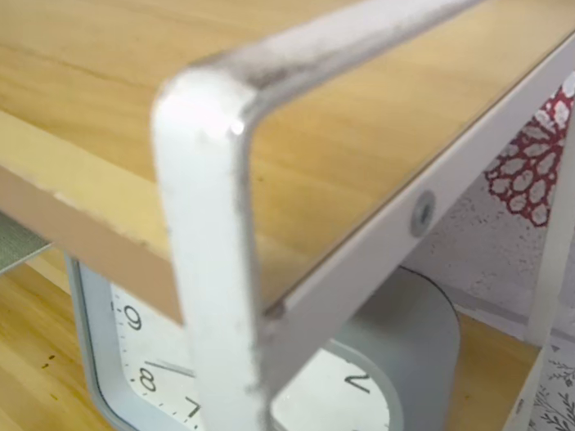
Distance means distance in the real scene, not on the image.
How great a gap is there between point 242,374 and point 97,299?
188 millimetres

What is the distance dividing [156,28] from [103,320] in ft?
0.428

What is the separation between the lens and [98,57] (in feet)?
0.445

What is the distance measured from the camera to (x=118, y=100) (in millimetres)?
115

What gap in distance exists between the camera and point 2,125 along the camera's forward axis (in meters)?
0.106

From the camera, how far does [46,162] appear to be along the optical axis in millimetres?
94

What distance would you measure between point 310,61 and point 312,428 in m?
0.159

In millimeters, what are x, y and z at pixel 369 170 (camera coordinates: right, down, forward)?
(14, -7, 88)

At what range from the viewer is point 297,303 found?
0.066 meters

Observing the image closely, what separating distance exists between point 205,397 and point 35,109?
0.227ft

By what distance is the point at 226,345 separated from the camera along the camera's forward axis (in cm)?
6.4

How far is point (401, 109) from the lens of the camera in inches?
4.21

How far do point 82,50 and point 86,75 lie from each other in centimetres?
1.8

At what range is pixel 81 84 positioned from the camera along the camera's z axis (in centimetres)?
12.1

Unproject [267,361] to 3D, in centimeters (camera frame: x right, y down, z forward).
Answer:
(-0.2, 1.5, 6.4)

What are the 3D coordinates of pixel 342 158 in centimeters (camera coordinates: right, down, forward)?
(1.0, -0.9, 9.2)

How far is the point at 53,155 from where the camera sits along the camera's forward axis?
0.096 m
